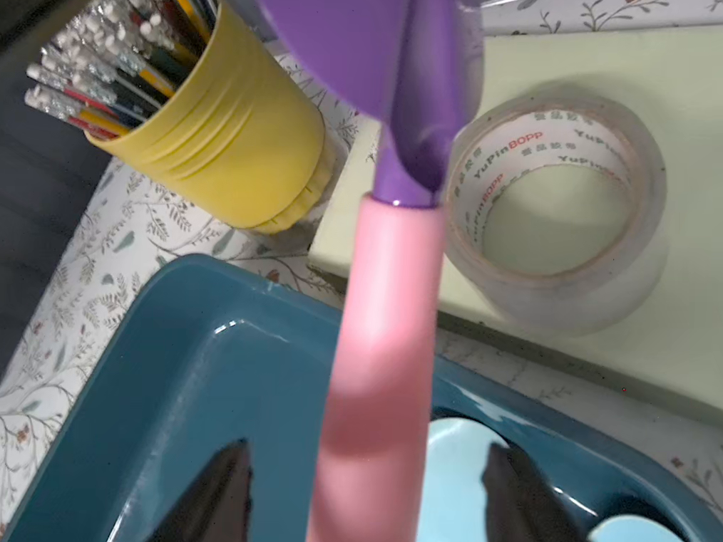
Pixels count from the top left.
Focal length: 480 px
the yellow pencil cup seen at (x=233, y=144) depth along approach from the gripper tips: 206 millimetres
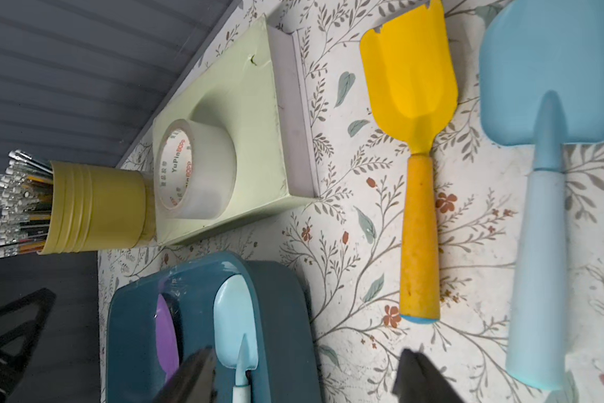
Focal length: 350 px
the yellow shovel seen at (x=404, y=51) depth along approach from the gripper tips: 212 millimetres
